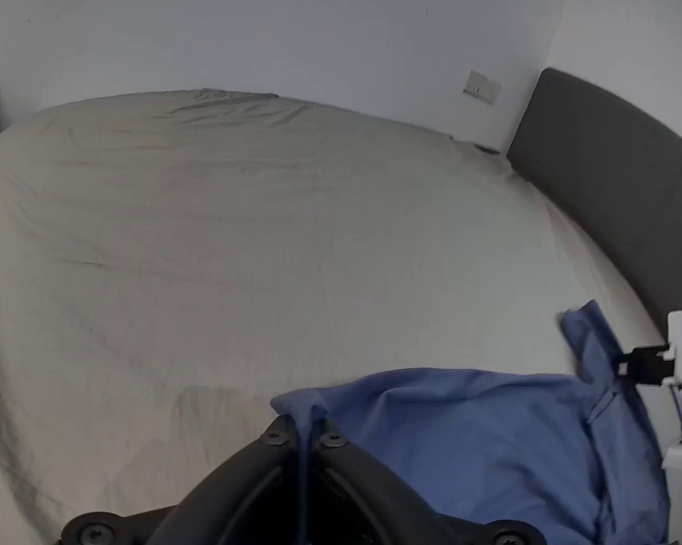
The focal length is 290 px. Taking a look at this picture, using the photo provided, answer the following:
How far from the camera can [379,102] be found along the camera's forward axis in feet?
3.21

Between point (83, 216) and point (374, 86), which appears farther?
point (374, 86)

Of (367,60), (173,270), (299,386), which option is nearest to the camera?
(299,386)

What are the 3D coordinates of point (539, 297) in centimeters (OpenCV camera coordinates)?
(32.9, 3.6, 41.8)

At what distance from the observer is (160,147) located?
456 mm

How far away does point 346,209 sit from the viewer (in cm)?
42.9

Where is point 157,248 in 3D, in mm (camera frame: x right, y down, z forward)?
(-198, -29, 277)

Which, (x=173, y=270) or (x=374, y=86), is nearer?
(x=173, y=270)

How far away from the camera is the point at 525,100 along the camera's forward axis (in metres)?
1.01

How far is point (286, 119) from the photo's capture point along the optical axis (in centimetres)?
70.2

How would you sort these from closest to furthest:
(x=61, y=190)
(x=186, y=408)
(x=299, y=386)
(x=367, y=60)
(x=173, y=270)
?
(x=186, y=408) < (x=299, y=386) < (x=173, y=270) < (x=61, y=190) < (x=367, y=60)

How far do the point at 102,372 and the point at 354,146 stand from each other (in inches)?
25.51

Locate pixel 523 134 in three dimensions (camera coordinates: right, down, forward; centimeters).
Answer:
(81.5, -60.9, 106.1)

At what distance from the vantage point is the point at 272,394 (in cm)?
20.7

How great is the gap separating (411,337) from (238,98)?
882 mm

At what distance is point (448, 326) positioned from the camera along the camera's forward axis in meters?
0.31

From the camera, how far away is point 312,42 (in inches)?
30.83

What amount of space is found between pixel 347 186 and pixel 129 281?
1.195ft

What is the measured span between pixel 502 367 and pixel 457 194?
1.423 feet

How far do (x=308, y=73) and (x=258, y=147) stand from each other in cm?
55.3

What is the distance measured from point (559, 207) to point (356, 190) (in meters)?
0.92

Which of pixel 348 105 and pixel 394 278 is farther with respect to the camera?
pixel 348 105

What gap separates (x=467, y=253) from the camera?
1.438ft
